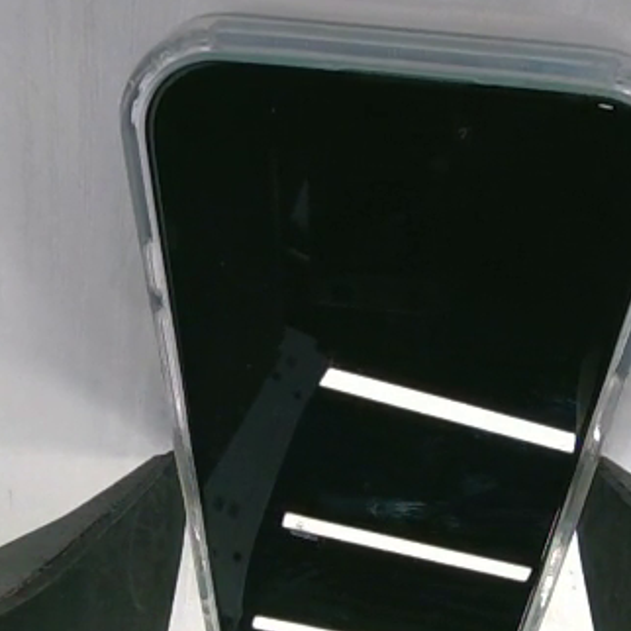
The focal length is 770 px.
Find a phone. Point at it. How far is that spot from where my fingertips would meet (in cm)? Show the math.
Where the fingertips would meet: at (383, 471), depth: about 14.9 cm
Phone: at (408, 228), depth: about 10.4 cm
Forward = object depth - fingertip depth = 10.4 - 14.9 = -4.5 cm
Right of the fingertips: about 0.4 cm
Down from the fingertips: about -3.8 cm
Straight-line distance = sqrt(forward^2 + right^2 + down^2) = sqrt((-4.5)^2 + 0.4^2 + (-3.8)^2) = 5.9 cm
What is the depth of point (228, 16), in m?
0.097
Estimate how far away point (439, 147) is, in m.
0.097
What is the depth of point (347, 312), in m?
0.114
